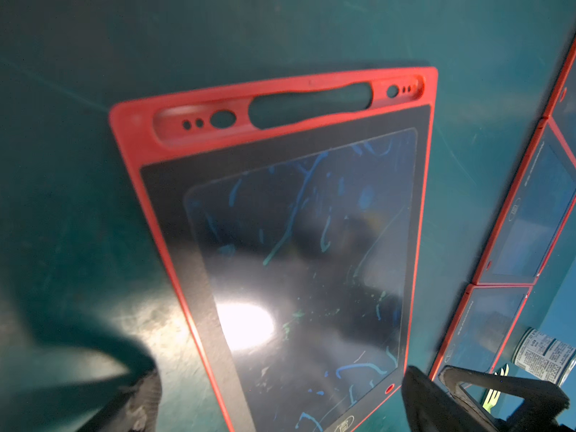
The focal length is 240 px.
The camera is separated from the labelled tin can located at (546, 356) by 15.6 in.
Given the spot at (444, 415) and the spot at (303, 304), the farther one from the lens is the spot at (303, 304).
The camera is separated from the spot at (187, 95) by 2.9 in.
